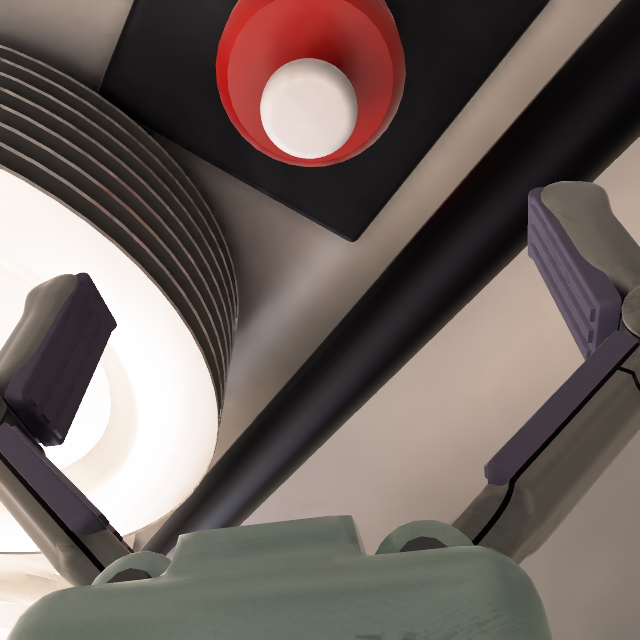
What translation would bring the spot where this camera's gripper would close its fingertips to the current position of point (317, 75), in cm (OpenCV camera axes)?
(0.2, -6.3, 5.8)

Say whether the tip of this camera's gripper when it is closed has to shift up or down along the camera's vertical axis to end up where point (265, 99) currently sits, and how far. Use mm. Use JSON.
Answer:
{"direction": "up", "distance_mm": 58}

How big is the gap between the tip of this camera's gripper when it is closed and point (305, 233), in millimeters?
189

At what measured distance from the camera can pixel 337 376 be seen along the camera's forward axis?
0.866 feet

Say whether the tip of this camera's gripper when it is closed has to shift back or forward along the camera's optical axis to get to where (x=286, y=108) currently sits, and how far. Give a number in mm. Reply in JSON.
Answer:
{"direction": "forward", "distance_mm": 64}

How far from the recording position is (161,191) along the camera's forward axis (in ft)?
0.840

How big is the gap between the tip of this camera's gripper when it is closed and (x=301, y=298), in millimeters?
214

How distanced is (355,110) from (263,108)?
0.030 meters

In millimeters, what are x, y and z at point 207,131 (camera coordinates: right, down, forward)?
(-51, -85, 272)

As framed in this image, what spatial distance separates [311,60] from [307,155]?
0.098 feet

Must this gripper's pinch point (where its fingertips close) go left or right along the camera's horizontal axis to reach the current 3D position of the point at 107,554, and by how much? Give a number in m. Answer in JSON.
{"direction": "left", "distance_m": 0.025}

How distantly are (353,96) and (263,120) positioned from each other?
0.030 m

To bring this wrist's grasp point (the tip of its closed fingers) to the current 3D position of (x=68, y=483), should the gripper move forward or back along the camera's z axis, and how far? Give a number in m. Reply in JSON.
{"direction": "back", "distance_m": 0.041}

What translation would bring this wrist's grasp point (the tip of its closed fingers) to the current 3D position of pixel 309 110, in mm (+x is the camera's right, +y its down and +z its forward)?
(0, -54, 65)

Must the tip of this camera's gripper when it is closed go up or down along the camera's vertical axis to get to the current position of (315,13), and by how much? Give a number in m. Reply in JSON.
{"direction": "up", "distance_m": 0.090}

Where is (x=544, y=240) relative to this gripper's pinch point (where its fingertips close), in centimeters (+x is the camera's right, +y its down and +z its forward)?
(4.4, -0.1, -1.9)

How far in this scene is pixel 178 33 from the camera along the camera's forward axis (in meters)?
0.245

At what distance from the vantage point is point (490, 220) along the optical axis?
0.697ft

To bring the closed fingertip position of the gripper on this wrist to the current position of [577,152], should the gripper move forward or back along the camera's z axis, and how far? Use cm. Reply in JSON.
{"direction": "forward", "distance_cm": 6.5}

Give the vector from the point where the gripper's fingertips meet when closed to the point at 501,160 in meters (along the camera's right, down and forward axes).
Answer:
(0.066, -0.042, 0.078)
